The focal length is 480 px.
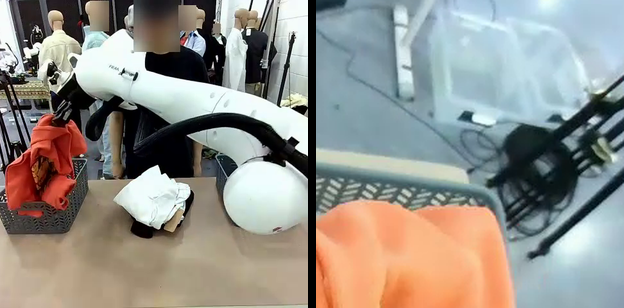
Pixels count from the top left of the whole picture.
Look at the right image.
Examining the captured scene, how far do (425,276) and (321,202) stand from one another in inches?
13.14

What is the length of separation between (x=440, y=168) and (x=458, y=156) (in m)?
1.223

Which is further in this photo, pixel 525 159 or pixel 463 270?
pixel 525 159

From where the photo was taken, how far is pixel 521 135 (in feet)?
6.528

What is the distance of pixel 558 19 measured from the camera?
2.751 m

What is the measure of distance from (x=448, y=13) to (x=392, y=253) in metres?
2.006

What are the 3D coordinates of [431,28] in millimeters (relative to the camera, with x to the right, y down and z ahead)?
(-159, -577, 2172)

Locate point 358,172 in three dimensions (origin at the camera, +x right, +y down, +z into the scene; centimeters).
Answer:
(-9.7, 1.6, 41.6)

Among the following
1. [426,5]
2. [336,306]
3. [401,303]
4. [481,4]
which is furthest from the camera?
[481,4]

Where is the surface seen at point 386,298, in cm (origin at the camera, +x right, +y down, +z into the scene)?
(-2.3, 4.1, 13.2)

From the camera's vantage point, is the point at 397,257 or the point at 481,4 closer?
the point at 397,257

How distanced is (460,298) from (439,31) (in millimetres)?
1918

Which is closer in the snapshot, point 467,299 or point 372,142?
point 467,299

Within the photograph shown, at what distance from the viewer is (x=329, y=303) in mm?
108

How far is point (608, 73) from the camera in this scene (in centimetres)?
269.7

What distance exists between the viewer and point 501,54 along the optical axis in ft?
7.030

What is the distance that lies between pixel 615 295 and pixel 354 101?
1.280m

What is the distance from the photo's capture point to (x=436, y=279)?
0.143m

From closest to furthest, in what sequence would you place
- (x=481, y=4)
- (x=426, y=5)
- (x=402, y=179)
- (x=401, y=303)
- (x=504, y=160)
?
(x=401, y=303)
(x=402, y=179)
(x=426, y=5)
(x=504, y=160)
(x=481, y=4)

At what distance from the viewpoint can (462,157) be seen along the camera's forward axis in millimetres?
1848

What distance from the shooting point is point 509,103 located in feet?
6.708

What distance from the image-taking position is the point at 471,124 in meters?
1.922

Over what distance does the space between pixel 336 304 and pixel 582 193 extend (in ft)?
6.625
